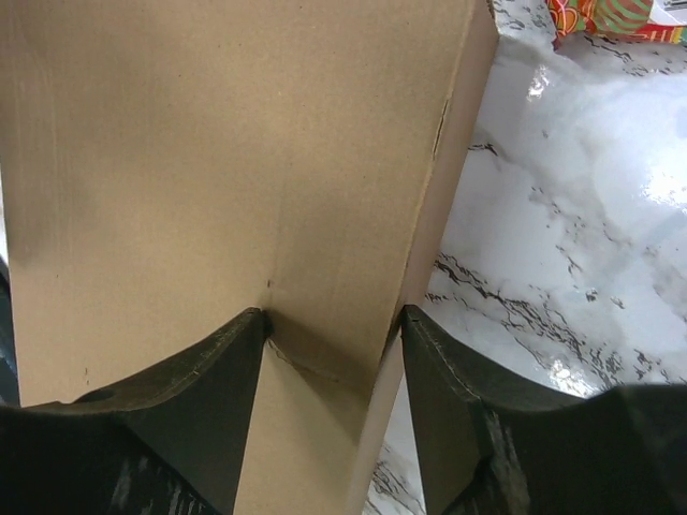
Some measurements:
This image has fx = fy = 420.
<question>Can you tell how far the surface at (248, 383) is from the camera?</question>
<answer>12.9 cm</answer>
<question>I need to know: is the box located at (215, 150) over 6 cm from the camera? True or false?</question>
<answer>true</answer>
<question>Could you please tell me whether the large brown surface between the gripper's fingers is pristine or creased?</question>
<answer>Creased</answer>
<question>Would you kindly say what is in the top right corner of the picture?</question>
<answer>A colorful patterned package</answer>
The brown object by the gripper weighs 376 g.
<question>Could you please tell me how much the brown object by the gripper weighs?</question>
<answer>376 g</answer>
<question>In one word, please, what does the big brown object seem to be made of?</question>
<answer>Cardboard</answer>
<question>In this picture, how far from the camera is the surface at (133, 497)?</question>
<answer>6.5 cm</answer>
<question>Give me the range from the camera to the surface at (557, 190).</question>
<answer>14.9 cm</answer>
